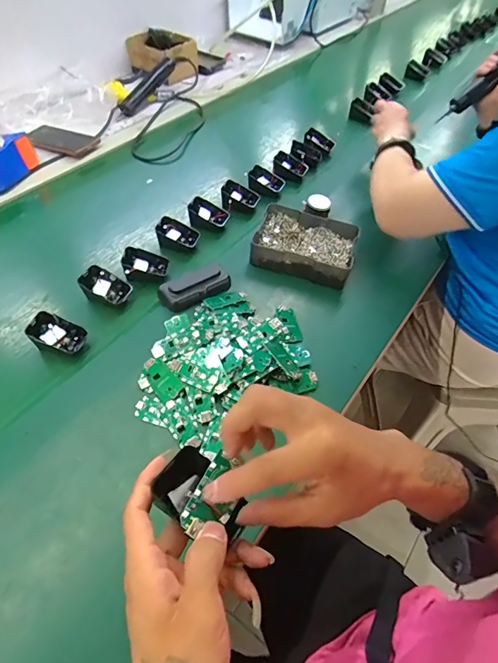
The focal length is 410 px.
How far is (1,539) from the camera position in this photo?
15.96 inches

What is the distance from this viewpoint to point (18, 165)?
795 mm

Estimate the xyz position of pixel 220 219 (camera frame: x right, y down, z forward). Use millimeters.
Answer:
(-51, -200, 734)

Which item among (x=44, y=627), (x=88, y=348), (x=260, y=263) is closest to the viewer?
(x=44, y=627)

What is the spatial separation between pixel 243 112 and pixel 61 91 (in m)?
0.464

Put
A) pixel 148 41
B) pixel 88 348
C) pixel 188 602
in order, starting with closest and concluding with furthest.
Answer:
pixel 188 602 → pixel 88 348 → pixel 148 41

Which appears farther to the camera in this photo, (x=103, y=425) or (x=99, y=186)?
(x=99, y=186)

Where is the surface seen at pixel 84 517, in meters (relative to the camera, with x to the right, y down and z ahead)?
(-0.168, 0.191, 0.425)

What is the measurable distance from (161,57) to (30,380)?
969 millimetres

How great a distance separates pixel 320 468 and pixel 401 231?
0.542 metres

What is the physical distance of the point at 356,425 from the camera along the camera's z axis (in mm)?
312

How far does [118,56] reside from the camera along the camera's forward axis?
129.8 cm

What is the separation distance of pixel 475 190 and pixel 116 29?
4.062 feet

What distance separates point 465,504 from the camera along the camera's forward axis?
1.068ft

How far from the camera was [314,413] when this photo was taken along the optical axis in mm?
282

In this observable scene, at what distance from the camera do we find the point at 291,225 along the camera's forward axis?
709 mm

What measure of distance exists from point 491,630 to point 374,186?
60.5cm

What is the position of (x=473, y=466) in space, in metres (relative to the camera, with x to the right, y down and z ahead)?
(0.191, 0.115, 0.350)

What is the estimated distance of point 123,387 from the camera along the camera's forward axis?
0.514 metres

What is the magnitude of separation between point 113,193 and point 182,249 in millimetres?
270

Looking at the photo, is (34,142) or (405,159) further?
(34,142)

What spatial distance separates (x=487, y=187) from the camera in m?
0.575

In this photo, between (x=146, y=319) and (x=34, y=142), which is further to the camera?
(x=34, y=142)
